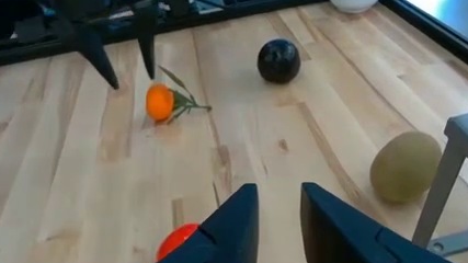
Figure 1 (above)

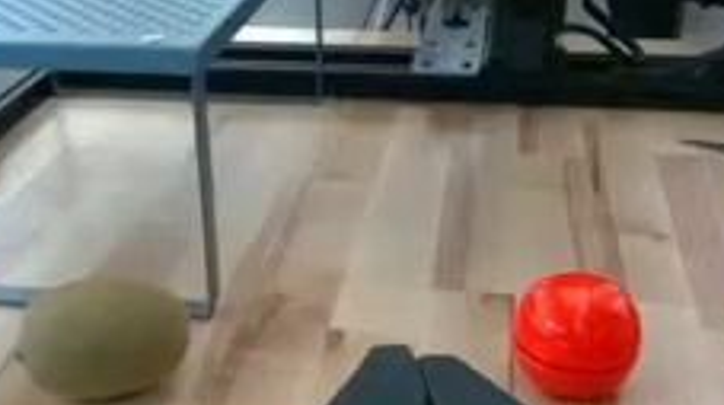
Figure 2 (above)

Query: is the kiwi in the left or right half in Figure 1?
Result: right
